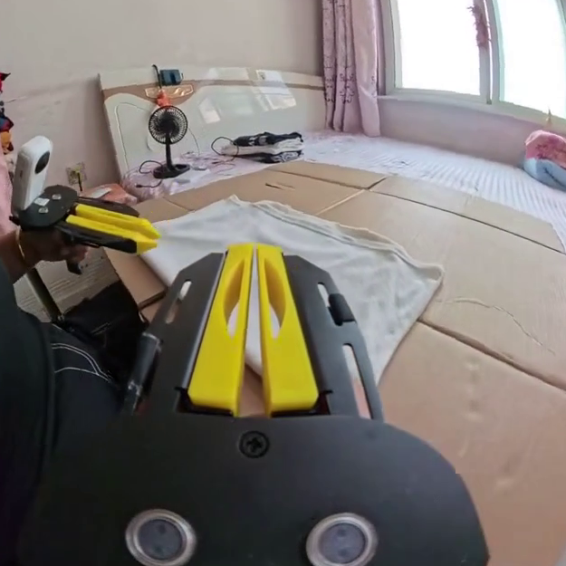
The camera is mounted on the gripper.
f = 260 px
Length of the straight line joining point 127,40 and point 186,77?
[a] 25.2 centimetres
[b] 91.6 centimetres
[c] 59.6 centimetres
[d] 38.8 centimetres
[c]
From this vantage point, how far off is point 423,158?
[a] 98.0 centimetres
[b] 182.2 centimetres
[b]
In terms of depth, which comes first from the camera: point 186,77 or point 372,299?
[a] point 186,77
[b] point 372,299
[b]
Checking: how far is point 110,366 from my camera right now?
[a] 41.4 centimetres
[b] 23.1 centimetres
[a]
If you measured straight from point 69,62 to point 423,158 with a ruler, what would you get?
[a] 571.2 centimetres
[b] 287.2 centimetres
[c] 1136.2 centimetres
[b]
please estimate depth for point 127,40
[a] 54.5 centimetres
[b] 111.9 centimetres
[b]
